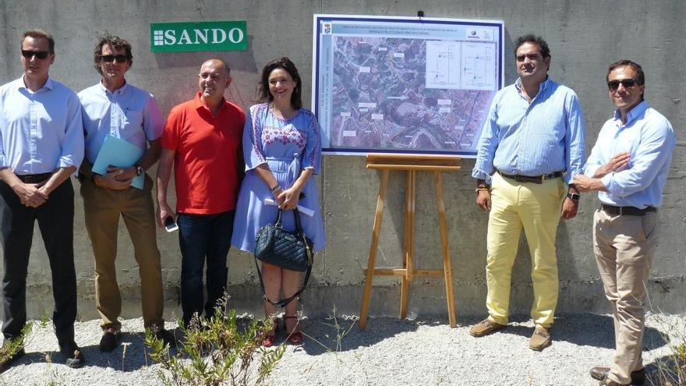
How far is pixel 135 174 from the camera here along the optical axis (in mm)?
4352

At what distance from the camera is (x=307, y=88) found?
4.93 metres

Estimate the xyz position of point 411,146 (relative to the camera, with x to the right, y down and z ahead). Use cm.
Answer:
(54, -36, 488)

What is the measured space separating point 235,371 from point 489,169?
7.67 ft

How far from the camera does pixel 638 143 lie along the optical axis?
3736 mm

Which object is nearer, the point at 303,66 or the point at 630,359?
the point at 630,359

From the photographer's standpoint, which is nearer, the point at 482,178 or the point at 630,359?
the point at 630,359

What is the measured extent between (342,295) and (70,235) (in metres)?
2.14

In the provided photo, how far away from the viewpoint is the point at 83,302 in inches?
199

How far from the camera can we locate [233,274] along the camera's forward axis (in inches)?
200

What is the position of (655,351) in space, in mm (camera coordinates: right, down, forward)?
(2272, 1149, 4461)

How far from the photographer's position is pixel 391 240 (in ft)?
16.6

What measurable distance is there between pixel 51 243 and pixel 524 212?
3.30 meters

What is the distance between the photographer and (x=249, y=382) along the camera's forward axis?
385cm

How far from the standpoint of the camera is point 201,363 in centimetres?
281

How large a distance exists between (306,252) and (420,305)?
4.27 ft

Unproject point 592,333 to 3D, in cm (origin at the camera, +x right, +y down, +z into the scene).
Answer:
(194, 109, 478)

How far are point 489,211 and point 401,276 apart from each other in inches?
34.5

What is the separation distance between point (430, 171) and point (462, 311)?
1.21 metres

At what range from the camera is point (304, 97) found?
494cm
